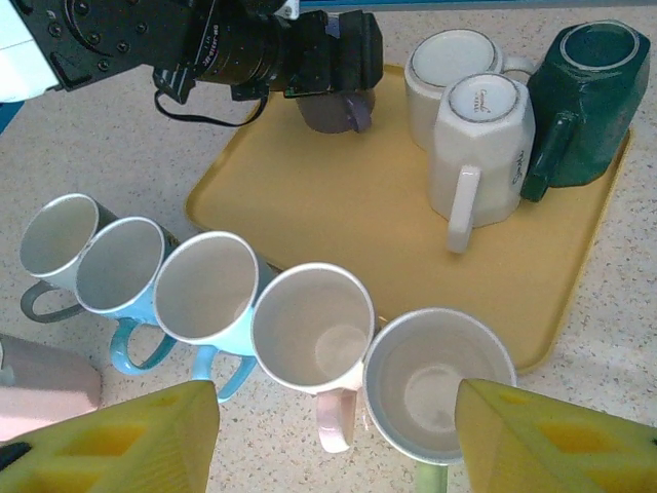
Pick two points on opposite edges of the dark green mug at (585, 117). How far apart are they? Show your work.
Physical size: about 12.6 cm
Edges: (582, 185), (591, 22)
Size in pixels = sqrt((591 - 582)^2 + (185 - 22)^2) = 163 px
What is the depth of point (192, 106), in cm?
53.2
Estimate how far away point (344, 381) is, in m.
0.238
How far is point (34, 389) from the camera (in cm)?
30.2
